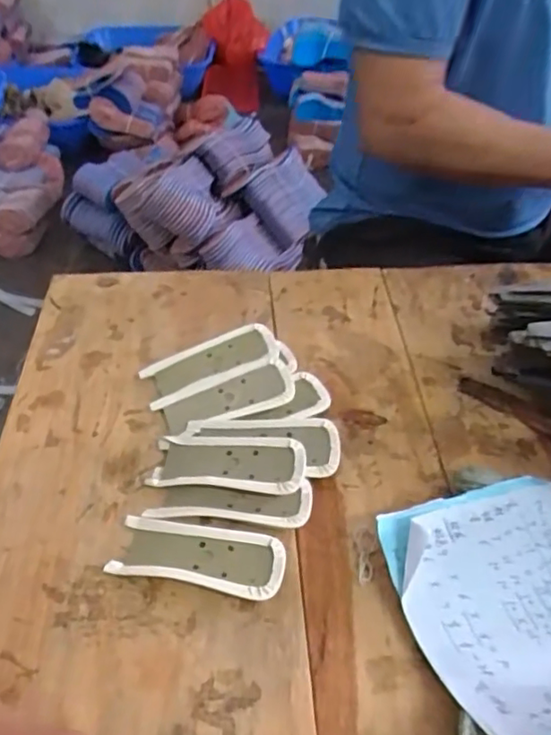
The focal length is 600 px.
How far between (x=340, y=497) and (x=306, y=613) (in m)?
0.10

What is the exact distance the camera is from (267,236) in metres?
1.71

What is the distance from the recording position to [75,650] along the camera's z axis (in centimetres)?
35.9

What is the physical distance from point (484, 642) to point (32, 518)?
0.32 m

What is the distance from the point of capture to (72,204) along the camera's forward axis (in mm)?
1806

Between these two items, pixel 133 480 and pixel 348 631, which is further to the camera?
pixel 133 480

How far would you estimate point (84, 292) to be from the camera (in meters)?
0.60

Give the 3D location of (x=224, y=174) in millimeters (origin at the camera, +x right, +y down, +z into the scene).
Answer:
(-146, -537, 1682)

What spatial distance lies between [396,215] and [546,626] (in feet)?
2.11

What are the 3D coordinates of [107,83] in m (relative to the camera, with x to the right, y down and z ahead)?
(-0.614, -1.026, 2.163)

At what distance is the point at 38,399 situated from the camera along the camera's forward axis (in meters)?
0.50

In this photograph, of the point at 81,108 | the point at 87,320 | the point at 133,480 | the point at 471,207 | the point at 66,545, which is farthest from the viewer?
the point at 81,108

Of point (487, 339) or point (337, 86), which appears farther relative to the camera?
point (337, 86)

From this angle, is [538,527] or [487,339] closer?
[538,527]

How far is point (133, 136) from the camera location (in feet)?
7.09

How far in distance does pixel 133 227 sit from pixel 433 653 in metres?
1.51

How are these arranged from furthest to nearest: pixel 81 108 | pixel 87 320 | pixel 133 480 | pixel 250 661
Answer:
pixel 81 108, pixel 87 320, pixel 133 480, pixel 250 661

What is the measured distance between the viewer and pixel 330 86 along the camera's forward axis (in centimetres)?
233.7

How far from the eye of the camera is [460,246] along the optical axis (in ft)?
3.08

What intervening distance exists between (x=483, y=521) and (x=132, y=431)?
0.27 metres

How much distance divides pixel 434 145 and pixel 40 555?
61.5 cm

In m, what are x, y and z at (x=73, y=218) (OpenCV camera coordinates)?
(-0.631, -0.465, 1.832)

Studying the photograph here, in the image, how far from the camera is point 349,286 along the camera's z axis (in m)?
0.64
